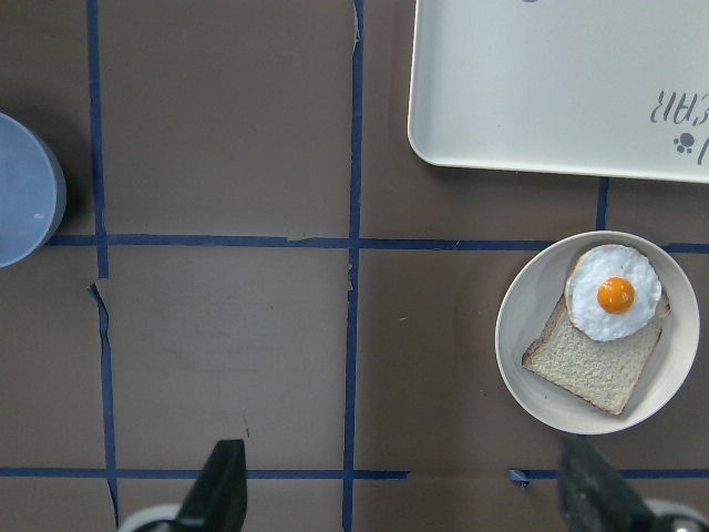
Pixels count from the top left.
Query: How wide does the hand have to open to take the fried egg at (614, 288)? Give it in centimetres.
Result: 8.9
Query: Now find how far the bread at (602, 371) is from the fried egg at (614, 288). Give it in centimetres.
Result: 8.5
